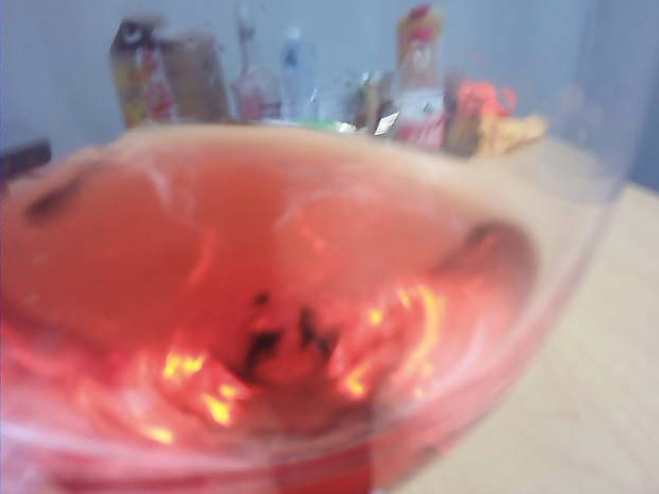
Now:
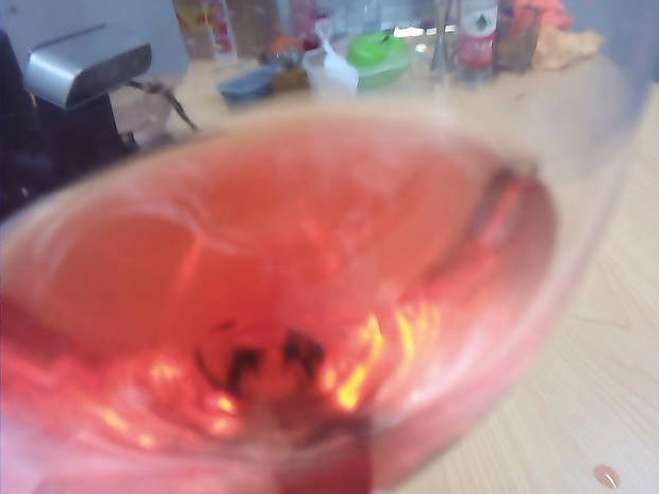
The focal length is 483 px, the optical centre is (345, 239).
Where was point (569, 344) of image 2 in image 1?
[514, 436]
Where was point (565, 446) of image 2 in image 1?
out of view
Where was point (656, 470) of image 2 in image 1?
out of view
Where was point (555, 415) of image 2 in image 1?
out of view
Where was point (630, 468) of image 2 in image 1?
out of view
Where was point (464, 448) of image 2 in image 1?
out of view
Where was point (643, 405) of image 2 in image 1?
out of view
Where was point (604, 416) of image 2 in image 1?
out of view
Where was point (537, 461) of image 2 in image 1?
out of view
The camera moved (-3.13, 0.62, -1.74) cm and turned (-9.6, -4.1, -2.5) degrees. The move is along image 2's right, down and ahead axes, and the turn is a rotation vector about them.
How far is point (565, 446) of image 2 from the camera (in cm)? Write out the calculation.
Match in image 1: out of view, so can't triangulate
Depth: about 31.3 cm
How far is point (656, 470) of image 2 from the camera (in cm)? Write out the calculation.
Match in image 1: out of view, so can't triangulate
Depth: about 29.4 cm
